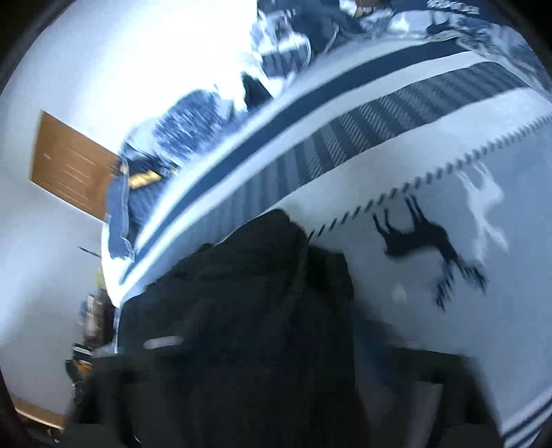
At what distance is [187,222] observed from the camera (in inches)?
17.52

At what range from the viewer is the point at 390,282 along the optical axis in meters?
0.149

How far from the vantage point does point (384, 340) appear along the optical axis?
13.3cm

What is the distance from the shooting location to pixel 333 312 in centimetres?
14.2

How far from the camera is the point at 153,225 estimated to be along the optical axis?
662 millimetres

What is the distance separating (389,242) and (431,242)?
0.037 m

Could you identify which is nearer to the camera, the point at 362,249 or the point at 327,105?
the point at 362,249

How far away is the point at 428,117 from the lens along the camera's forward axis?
171 mm

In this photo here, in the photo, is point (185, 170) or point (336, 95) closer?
point (336, 95)

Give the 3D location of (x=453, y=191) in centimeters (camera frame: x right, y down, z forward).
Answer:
(15.2, -4.4, 13.5)

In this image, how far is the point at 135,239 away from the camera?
809mm

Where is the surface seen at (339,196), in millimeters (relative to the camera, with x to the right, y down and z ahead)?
(63, -48, 212)

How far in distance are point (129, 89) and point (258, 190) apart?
1.797 meters

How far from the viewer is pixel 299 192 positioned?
0.252 metres

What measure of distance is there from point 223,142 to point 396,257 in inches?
20.71

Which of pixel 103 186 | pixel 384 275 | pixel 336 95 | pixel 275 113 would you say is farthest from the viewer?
pixel 103 186

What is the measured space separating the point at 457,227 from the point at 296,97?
1.328 ft

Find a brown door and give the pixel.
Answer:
(72, 162)
